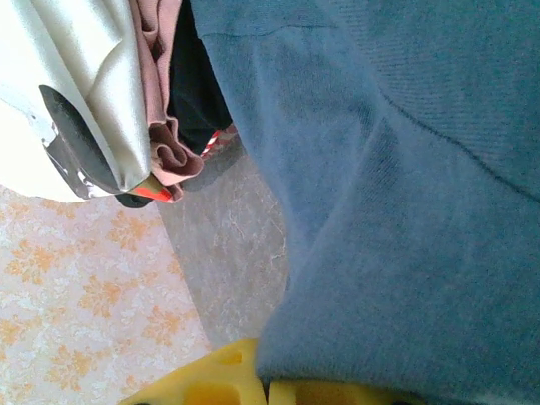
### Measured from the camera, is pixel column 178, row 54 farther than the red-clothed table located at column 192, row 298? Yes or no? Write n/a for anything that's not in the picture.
n/a

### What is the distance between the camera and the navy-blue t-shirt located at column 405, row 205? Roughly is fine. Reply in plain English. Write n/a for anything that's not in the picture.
The depth is 9 cm.

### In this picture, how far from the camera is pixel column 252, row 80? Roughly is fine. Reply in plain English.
Approximately 16 cm.

